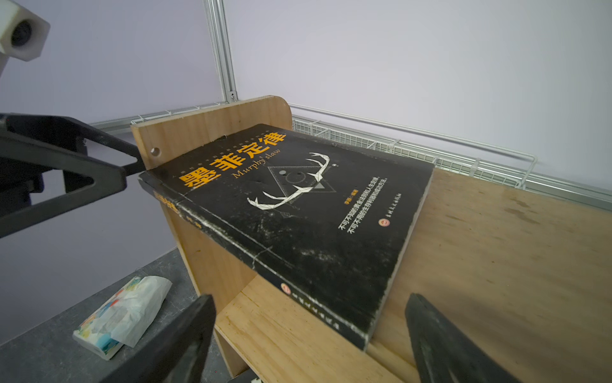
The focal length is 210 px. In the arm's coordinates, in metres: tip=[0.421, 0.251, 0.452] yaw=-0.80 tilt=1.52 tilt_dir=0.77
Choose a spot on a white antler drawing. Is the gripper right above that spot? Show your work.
White antler drawing: pixel (264, 206)
Going straight down, the gripper lands at: (306, 308)
Offset right in the picture ~ -0.030 m
Offset up in the picture ~ 0.067 m
Picture right, in the arm's axes = (cos(yaw), sin(yaw)) = (cos(-0.80), sin(-0.80)) = (0.697, -0.717)
Picture up, in the arm's axes = (-sin(yaw), cos(yaw)) = (0.717, 0.697)
Move = offset right * picture right + offset up * picture up = -0.030 * (0.697, -0.717) + 0.067 * (0.717, 0.697) = (0.027, 0.068) m
Goal = tip + move = (0.421, 0.251) + (0.027, 0.068) = (0.448, 0.319) m
Distance to move = sqrt(0.027**2 + 0.068**2) = 0.073 m
Lined up (within 0.02 m)? 0.073 >= 0.02, so no
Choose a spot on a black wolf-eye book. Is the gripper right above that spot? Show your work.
Black wolf-eye book: pixel (309, 205)
Going straight down, the gripper lands at: (306, 308)
Offset right in the picture ~ 0.002 m
Offset up in the picture ~ 0.067 m
Picture right, in the arm's axes = (cos(yaw), sin(yaw)) = (cos(-0.80), sin(-0.80)) = (0.697, -0.717)
Picture up, in the arm's axes = (-sin(yaw), cos(yaw)) = (0.717, 0.697)
Move = offset right * picture right + offset up * picture up = 0.002 * (0.697, -0.717) + 0.067 * (0.717, 0.697) = (0.049, 0.045) m
Goal = tip + move = (0.421, 0.251) + (0.049, 0.045) = (0.470, 0.296) m
Distance to move = sqrt(0.049**2 + 0.045**2) = 0.067 m
Lined up (within 0.02 m)? 0.067 >= 0.02, so no
